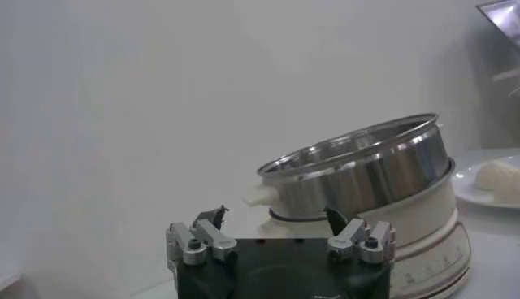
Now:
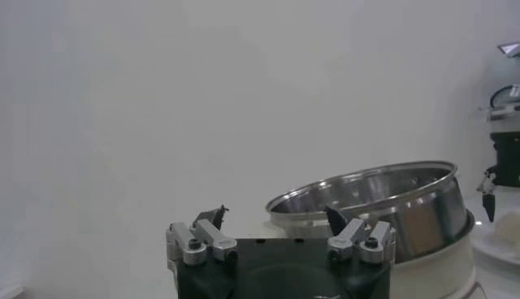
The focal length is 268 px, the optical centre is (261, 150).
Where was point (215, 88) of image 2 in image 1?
[198, 63]
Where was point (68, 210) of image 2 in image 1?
[59, 195]
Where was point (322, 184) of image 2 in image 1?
[312, 149]
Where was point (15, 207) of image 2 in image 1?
[4, 195]
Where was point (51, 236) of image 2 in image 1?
[45, 221]
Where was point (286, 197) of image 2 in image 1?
[277, 162]
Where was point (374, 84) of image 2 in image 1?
[358, 51]
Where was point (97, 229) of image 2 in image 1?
[91, 211]
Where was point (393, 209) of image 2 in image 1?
[378, 155]
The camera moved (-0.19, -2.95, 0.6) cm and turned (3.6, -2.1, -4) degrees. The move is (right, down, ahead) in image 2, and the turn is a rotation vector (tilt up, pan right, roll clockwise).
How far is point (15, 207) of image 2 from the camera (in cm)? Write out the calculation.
In image 1: (4, 195)
Lens distortion: small
With the camera's turn undone = (4, 195) rotated by (-3.6, 2.1, 4) degrees = (17, 193)
Shift in y = 193 − 207 = -14 px
Pixels from centre = 193 − 150 = 43 px
Depth = (focal length × move down − pixels from centre × move ahead) / shift = (268 × (-2.95) − 43 × 0.6) / (-14) = (-790.6 − 25.8) / (-14) = -816.4 / (-14) = 58.3 cm
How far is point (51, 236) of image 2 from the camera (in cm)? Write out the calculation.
In image 1: (45, 221)
Lens distortion: small
With the camera's turn undone = (45, 221) rotated by (-3.6, 2.1, 4) degrees = (52, 222)
Shift in y = 222 − 236 = -14 px
Pixels from centre = 222 − 150 = 72 px
Depth = (focal length × move down − pixels from centre × move ahead) / shift = (268 × (-2.95) − 72 × 0.6) / (-14) = (-790.6 − 43.2) / (-14) = -833.8 / (-14) = 59.6 cm
